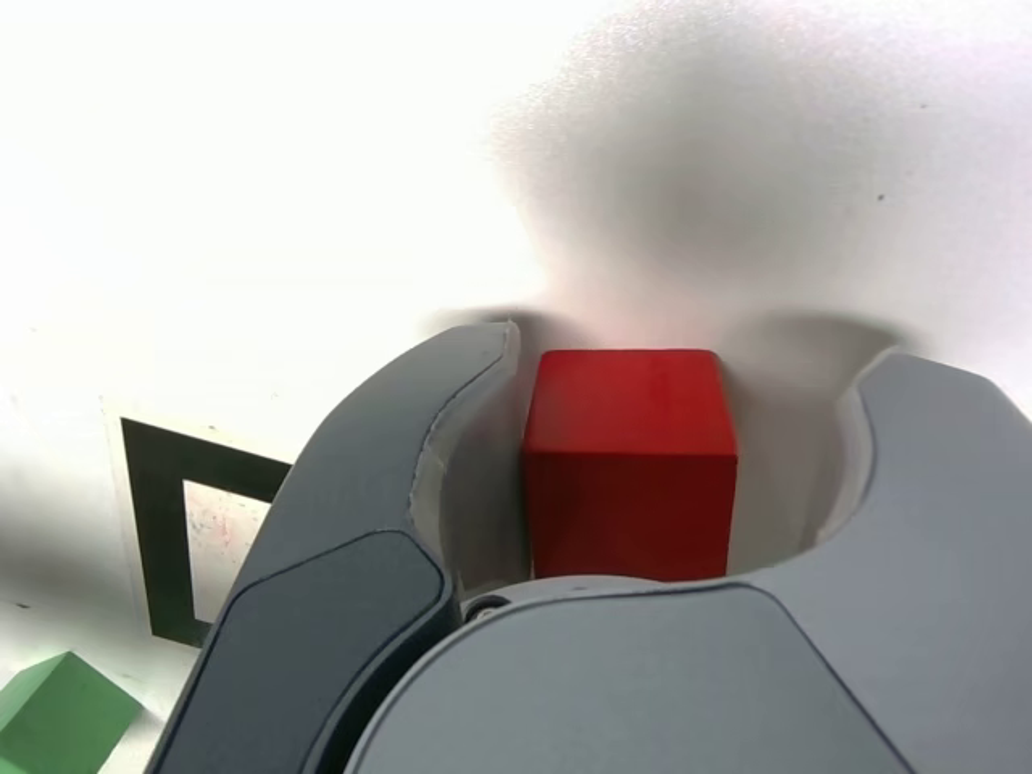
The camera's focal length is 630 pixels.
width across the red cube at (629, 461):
1.5 in
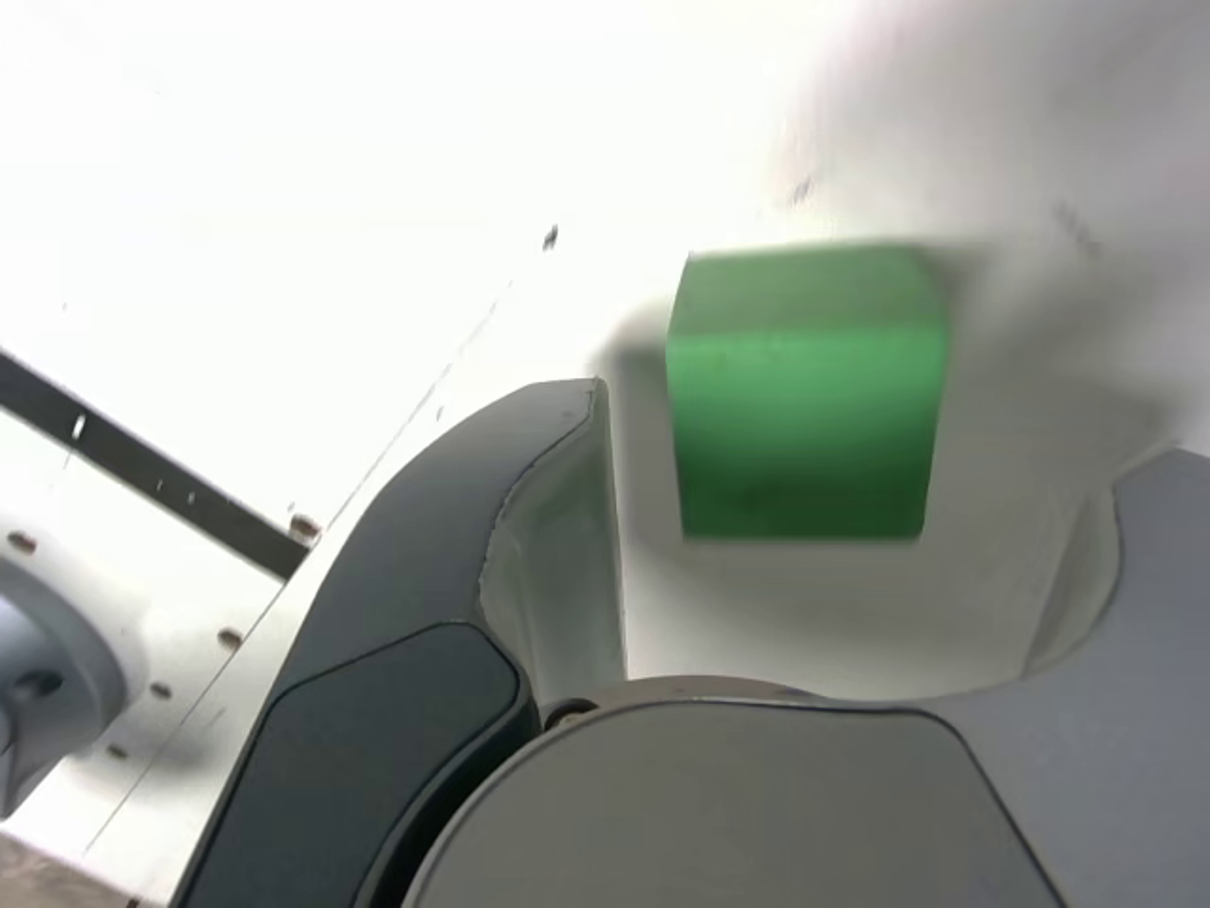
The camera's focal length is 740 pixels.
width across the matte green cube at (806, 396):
1.6 in
